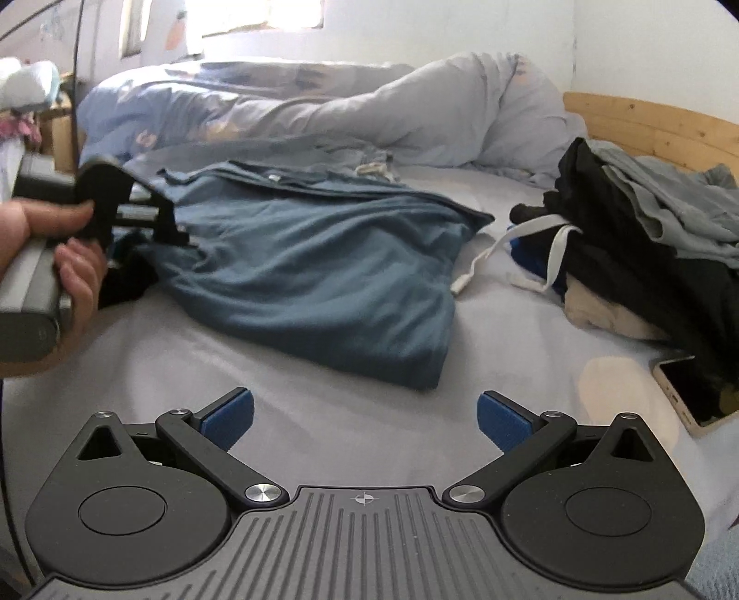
I'd like to know the distance between the point at [660, 354] and the point at [365, 381]. Use centimetres. Roughly is fine. 27 cm
What's the depth to the point at [170, 167]? Use centimetres. Roughly is fine. 63 cm
I want the depth gap: how far behind the point at [660, 354] is the point at [138, 115]? Use centimetres. Roughly is fine. 42 cm
So how far away from us is the point at [421, 231] in this picture? Use centimetres. Roughly is fine. 31 cm
Quick one: depth of the point at [530, 471]? Use centimetres. Roughly is fine. 6 cm
What's the z-distance of the point at [196, 297] from the camera? Use centimetres. Roughly is fine. 21 cm
How far is the point at [365, 381] from where the picture was taken? Use centimetres. Roughly is fine. 20 cm
